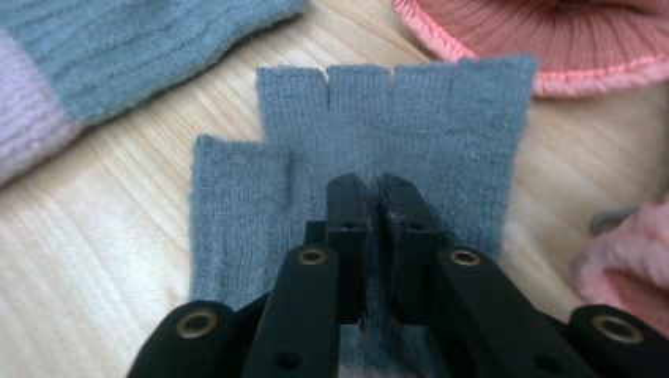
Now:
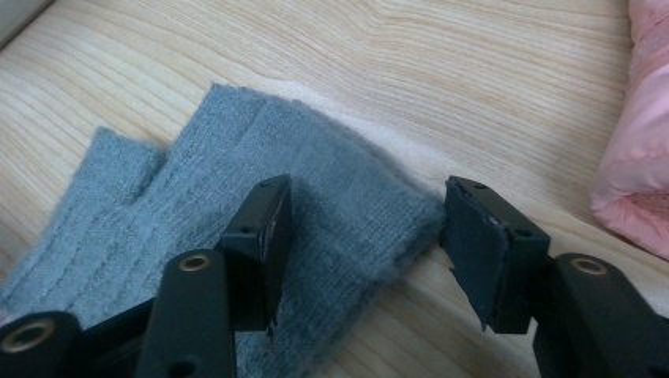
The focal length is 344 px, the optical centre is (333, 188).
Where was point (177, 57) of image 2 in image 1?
out of view
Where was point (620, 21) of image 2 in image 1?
out of view
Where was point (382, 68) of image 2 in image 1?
out of view
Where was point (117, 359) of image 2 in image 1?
on the gripper
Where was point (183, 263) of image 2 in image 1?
on the gripper
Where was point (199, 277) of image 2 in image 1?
on the gripper
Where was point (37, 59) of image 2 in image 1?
out of view
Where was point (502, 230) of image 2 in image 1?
on the gripper
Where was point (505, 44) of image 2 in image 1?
out of view
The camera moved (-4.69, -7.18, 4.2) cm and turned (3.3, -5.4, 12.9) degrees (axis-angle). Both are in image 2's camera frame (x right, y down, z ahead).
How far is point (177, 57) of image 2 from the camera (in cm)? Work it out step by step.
Match in image 1: out of view, so can't triangulate
Depth by eye ≈ 16.3 cm
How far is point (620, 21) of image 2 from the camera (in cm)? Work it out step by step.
Match in image 1: out of view, so can't triangulate
Depth by eye ≈ 12.7 cm
